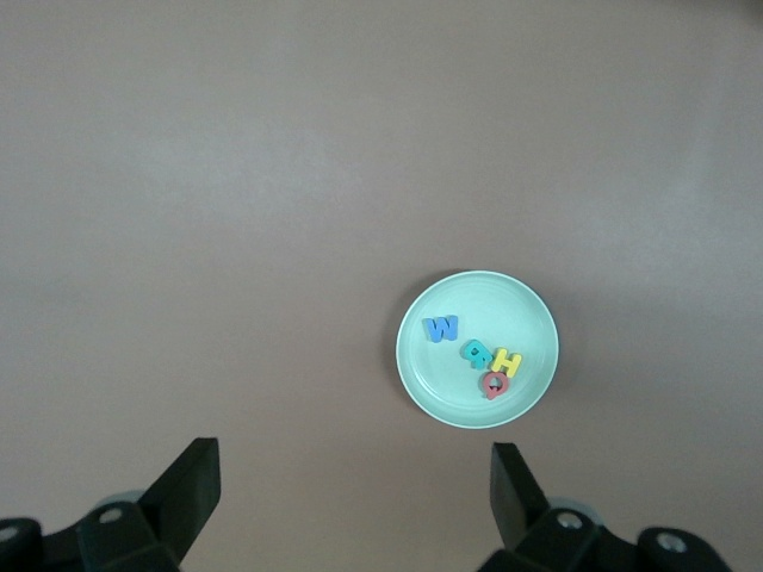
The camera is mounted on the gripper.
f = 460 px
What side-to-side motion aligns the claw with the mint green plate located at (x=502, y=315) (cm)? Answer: right: 15.8
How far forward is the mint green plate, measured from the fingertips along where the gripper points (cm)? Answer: 42.1
